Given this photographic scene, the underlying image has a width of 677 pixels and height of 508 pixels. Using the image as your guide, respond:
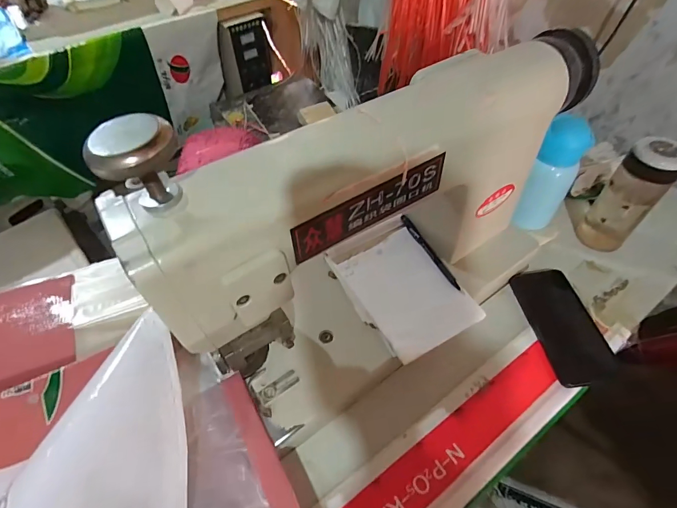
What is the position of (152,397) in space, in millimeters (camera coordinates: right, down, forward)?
(-171, 132, 342)

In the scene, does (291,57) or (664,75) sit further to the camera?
(291,57)

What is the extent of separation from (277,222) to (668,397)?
2.787ft

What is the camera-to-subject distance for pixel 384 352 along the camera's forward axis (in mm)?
442

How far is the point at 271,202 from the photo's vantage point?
0.27 metres

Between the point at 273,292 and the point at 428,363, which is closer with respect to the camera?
the point at 273,292

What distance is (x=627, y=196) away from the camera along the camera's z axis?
0.52m

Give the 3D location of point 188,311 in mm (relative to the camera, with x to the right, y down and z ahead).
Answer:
(-112, 43, 278)

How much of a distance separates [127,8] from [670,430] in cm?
185.2

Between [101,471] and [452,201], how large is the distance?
42.5 cm

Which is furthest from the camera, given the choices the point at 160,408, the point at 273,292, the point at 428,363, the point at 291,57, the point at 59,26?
the point at 291,57

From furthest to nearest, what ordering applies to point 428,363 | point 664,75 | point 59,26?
1. point 59,26
2. point 664,75
3. point 428,363

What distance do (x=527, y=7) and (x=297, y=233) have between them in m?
0.85

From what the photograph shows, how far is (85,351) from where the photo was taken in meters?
0.48

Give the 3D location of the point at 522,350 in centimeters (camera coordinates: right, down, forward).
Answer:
(24.3, 12.7, 49.3)

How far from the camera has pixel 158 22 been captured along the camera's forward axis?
1233mm

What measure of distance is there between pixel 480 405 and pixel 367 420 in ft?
0.45

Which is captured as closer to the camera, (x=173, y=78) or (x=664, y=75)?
(x=664, y=75)

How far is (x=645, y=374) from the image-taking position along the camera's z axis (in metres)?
0.75

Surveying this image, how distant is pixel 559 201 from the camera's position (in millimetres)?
588

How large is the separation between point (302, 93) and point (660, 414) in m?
1.46

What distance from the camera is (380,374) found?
44.0 centimetres

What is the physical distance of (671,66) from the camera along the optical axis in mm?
676
